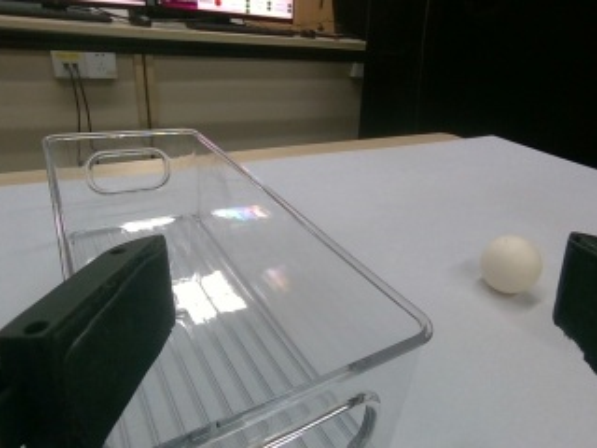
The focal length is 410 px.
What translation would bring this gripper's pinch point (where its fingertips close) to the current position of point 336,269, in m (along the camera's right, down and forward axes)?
(0.000, 0.012, 0.059)

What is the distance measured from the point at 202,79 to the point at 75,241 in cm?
135.9

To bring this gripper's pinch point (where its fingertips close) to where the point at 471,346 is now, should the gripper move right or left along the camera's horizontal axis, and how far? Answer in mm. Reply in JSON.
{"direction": "right", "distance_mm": 84}

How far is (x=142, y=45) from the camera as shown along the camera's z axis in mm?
1345

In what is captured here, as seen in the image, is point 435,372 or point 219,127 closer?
point 435,372

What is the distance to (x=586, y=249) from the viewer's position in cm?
7.3

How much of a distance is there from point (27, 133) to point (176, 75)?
50.8cm

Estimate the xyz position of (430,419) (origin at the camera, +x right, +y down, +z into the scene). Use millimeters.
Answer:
(61, 91, 185)

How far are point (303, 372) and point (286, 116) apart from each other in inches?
64.90

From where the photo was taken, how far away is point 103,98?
138.9 cm

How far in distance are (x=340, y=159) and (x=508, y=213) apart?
206mm

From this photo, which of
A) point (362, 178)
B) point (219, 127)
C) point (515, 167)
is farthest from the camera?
point (219, 127)

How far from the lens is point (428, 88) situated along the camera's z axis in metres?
1.435

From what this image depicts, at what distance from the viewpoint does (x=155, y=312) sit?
0.080m

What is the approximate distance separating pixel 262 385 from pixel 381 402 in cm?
8.3

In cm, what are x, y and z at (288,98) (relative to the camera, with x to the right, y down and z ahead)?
(-4.1, -53.5, 172.6)

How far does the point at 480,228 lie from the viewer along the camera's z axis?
0.366 m

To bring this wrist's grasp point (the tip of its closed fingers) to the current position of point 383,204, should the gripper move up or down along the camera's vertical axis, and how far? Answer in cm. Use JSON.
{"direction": "up", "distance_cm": 2.7}

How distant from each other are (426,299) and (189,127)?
1.461 meters

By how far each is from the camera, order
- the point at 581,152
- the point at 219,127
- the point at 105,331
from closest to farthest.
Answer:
the point at 105,331 → the point at 581,152 → the point at 219,127

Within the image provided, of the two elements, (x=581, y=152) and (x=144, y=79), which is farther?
(x=144, y=79)

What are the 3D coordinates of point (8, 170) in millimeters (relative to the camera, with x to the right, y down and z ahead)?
(-917, -168, 1333)

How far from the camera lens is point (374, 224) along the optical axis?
35.6 centimetres

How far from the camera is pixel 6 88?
1.249 m

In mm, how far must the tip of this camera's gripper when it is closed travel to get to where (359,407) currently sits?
50

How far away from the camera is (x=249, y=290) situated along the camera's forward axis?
0.854 feet

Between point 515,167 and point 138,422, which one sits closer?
point 138,422
